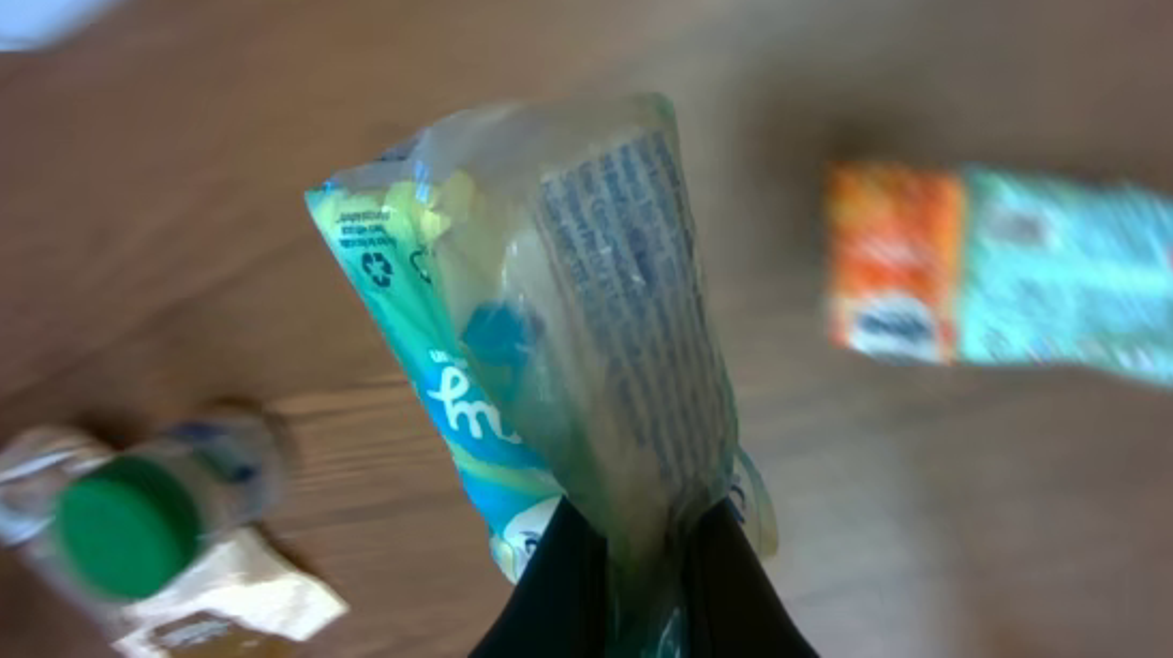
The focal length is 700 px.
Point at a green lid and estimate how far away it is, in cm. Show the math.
Location: (127, 519)
Edge pixels: (91, 473), (164, 584)
Size in pixels = sqrt((164 - 91)^2 + (584 - 473)^2) = 133 px
True size ≈ 6.1 cm
Distance = focal length * true size / size in pixels = 700 * 6.1 / 133 = 32.1 cm
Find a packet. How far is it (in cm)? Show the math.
Location: (1004, 268)
Edge pixels: (1048, 363), (1070, 183)
Size in pixels = sqrt((1070 - 1048)^2 + (363 - 183)^2) = 181 px
True size ≈ 7.2 cm
Distance = focal length * true size / size in pixels = 700 * 7.2 / 181 = 27.8 cm
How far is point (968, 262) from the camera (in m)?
0.27
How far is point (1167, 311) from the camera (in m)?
0.26
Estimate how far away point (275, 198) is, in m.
0.35
